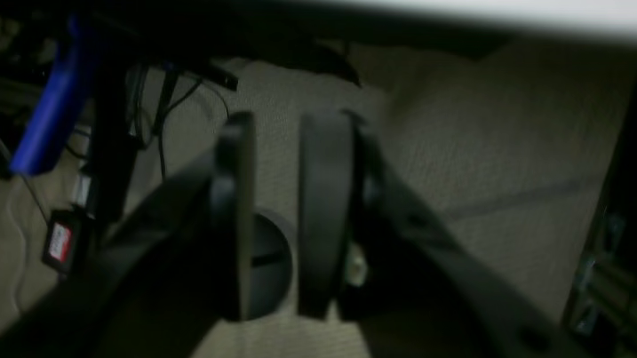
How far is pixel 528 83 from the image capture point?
0.646m

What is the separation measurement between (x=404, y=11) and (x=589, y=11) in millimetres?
51

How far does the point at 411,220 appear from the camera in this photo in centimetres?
8.3

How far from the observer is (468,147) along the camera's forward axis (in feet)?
2.205

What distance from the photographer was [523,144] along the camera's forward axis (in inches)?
25.47

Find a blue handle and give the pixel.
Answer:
(51, 99)

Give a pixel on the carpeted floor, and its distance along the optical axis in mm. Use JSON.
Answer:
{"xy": [474, 123], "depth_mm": 669}

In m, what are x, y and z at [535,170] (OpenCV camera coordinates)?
(0.282, -0.011, 0.641)

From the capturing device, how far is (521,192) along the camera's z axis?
64.6 centimetres

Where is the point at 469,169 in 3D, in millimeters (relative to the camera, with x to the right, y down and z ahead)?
(206, -13, 672)

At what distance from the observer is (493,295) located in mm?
68

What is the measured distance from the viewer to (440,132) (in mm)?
685

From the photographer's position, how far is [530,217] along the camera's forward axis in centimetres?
64.1
